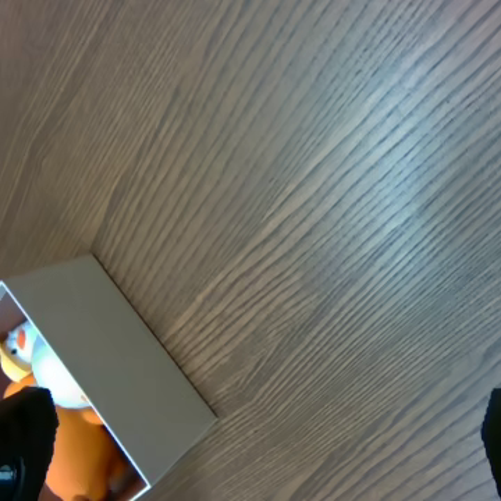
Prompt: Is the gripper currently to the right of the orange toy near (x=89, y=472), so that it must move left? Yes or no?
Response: Yes

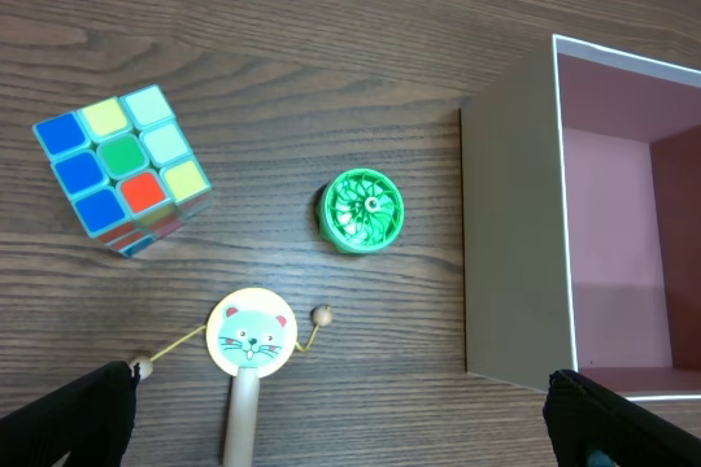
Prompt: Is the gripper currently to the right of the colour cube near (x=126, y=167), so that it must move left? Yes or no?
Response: Yes

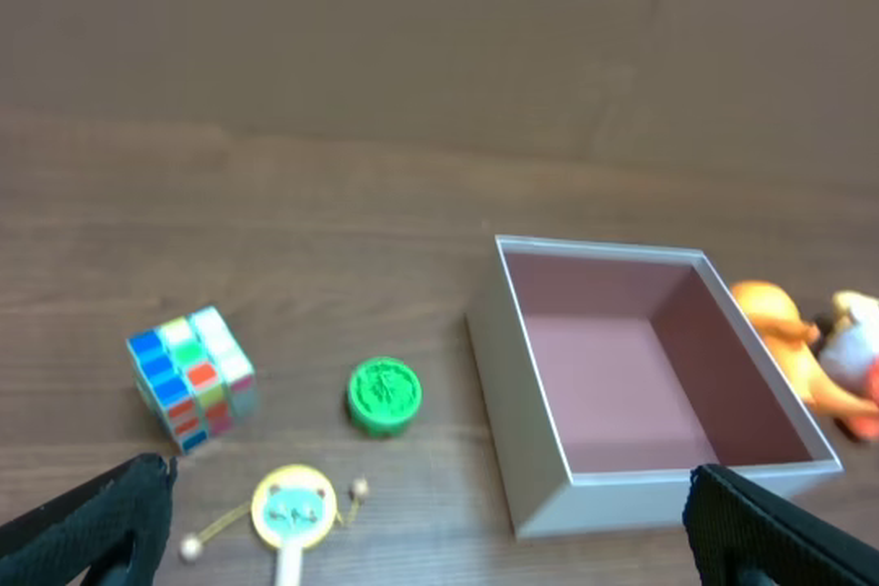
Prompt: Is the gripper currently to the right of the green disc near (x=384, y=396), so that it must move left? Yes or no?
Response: Yes

